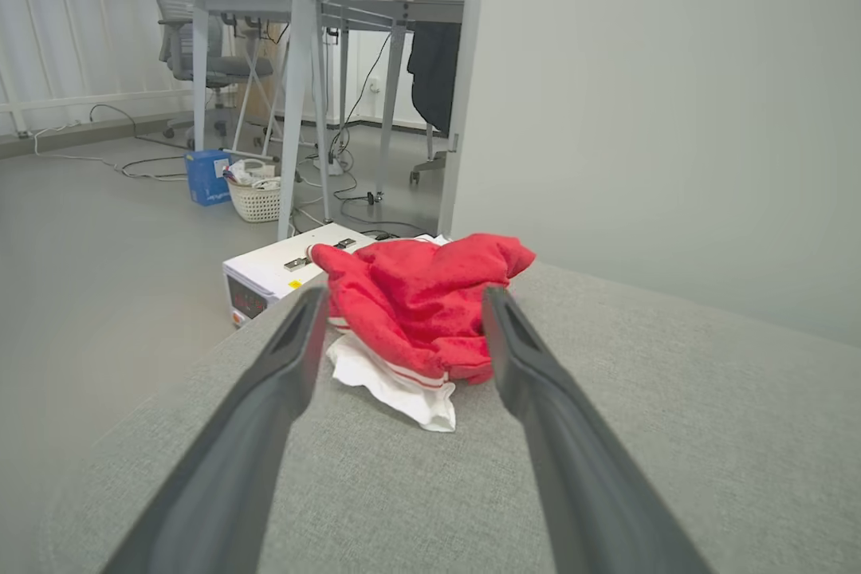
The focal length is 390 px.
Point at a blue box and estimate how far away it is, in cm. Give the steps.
Position in the image: (206, 162)
Edges: (207, 150), (207, 205)
Size in the image = 205 - 150 = 55 px
Actual size: about 21.8 cm
Distance = focal length * actual size / size in the image = 390 * 21.8 / 55 = 154.6 cm
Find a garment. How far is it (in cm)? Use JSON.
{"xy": [436, 34], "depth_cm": 163.5}
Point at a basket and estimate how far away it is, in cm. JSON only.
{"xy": [255, 202], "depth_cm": 141.6}
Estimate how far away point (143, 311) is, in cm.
101.1
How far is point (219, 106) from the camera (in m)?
2.54
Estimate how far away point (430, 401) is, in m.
0.27
